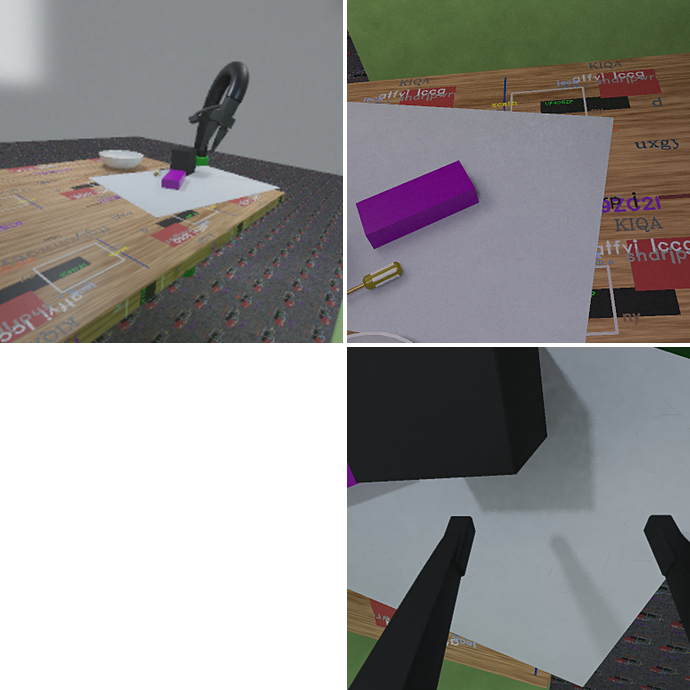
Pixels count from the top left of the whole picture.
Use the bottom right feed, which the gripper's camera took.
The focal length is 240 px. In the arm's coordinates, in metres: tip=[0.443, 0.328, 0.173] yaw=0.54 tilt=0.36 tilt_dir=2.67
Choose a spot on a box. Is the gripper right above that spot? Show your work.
Box: at (431, 389)
Spot straight below the gripper: (570, 471)
Gap right in the picture ≈ -0.054 m
Gap up in the picture ≈ 0.062 m
Picture right, in the arm's axes = (cos(yaw), sin(yaw)) = (cos(0.54), sin(0.54)) = (0.858, 0.514)
Picture up, in the arm's axes = (-sin(yaw), cos(yaw)) = (-0.514, 0.858)
Move = gap right × picture right + gap up × picture up = -0.054 × (0.858, 0.514) + 0.062 × (-0.514, 0.858) = (-0.078, 0.025) m
Goal = tip + move = (0.443, 0.328) + (-0.078, 0.025) = (0.365, 0.353) m
Distance to move = √((-0.078)² + 0.025²) = 0.082 m
Lined up (within 0.02 m)? 0.082 ≥ 0.02, so no
